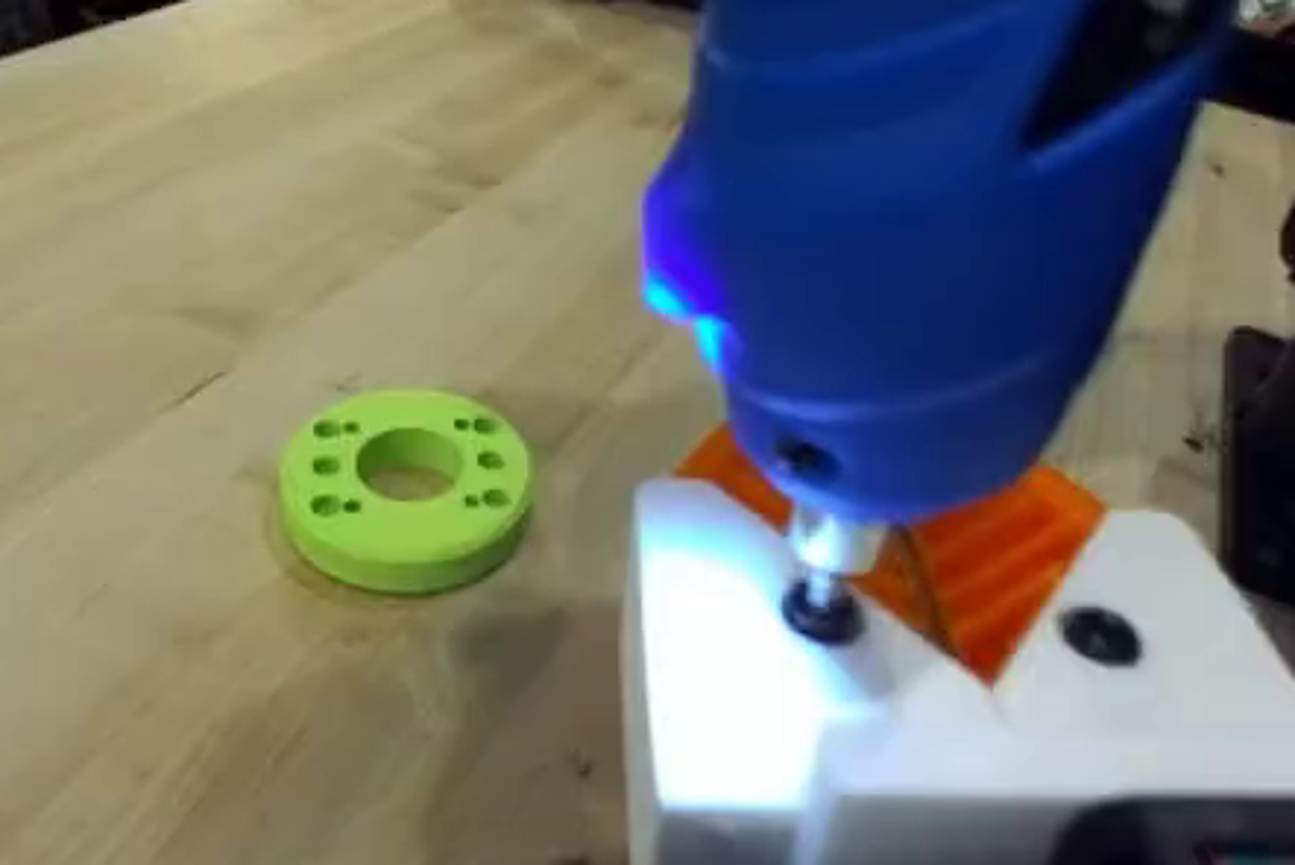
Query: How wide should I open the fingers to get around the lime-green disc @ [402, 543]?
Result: Something like 83 millimetres.
